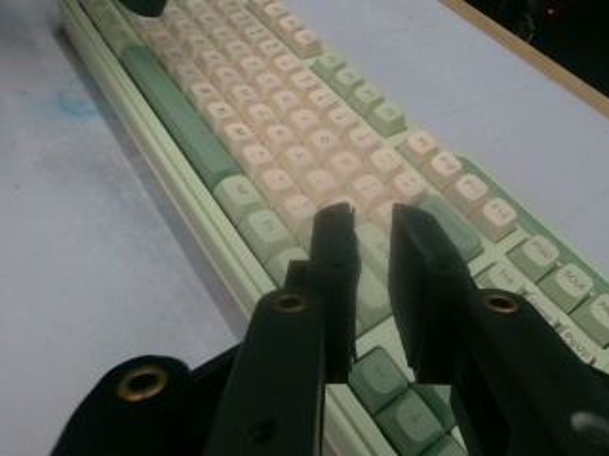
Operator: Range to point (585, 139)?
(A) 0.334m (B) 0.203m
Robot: (A) 0.334m
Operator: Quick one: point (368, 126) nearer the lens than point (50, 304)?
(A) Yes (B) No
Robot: (B) No
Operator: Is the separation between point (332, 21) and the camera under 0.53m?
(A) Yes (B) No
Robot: (A) Yes
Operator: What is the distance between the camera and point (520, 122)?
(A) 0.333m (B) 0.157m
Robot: (A) 0.333m
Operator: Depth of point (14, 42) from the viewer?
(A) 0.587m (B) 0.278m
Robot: (B) 0.278m
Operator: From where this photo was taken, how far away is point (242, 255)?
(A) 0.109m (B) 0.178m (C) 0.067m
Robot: (B) 0.178m
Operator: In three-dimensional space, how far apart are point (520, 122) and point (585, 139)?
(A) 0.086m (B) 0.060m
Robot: (B) 0.060m
